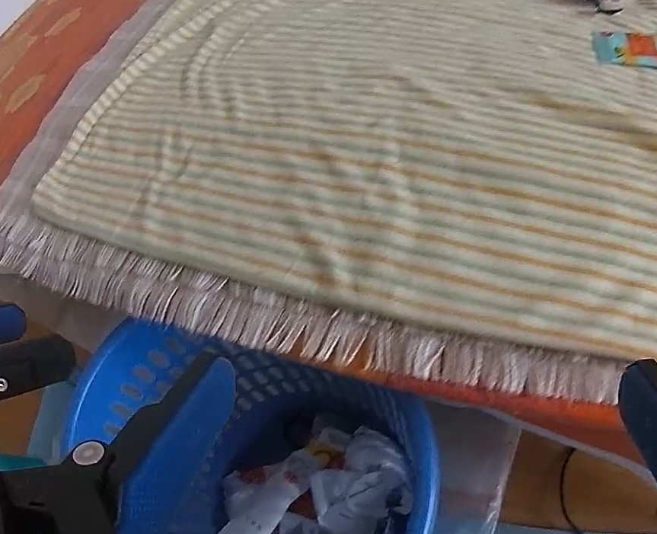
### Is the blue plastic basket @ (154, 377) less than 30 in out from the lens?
yes

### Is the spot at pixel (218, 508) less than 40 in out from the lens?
yes

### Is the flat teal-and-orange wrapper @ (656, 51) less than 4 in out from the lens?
no

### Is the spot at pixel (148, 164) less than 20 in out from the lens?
yes

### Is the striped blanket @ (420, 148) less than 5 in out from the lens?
no

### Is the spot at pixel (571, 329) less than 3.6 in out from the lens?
no

